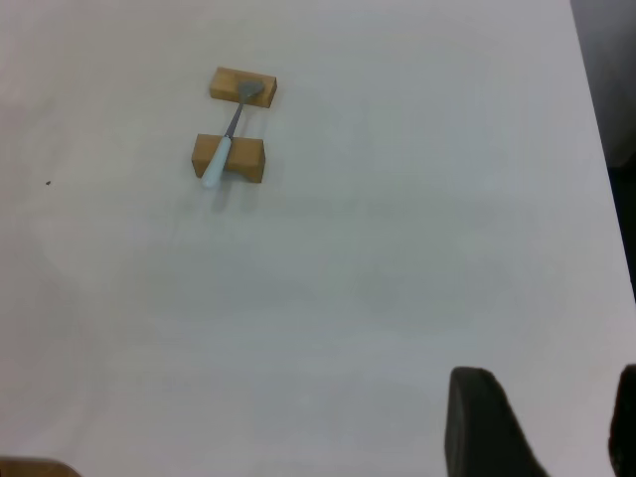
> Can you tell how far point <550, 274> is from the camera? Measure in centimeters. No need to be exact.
53 cm
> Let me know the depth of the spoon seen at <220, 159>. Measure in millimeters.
535 mm
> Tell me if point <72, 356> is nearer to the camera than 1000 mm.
Yes
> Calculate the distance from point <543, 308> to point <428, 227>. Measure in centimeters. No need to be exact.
12 cm
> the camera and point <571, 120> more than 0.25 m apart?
Yes
